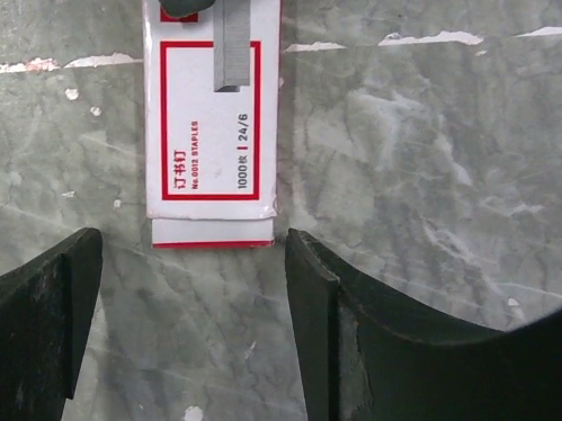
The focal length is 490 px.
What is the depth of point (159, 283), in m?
0.16
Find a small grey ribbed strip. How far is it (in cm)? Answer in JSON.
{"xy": [231, 8], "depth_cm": 12.9}
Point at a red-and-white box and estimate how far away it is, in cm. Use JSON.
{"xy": [211, 126], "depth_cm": 13.3}
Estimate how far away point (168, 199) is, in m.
0.14
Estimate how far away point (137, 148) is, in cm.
15.0
